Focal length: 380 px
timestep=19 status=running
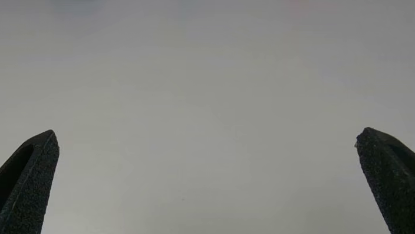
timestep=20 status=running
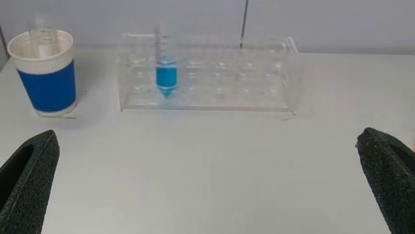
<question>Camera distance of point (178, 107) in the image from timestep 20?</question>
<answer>I'd say 56.6 centimetres.</answer>
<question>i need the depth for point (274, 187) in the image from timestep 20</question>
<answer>46.8 centimetres from the camera.</answer>
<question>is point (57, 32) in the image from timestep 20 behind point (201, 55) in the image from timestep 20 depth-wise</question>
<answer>No</answer>
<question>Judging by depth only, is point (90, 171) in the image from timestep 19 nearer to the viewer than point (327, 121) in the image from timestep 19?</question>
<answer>Yes</answer>
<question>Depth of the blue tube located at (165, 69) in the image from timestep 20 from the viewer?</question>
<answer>Estimated at 51.4 centimetres.</answer>
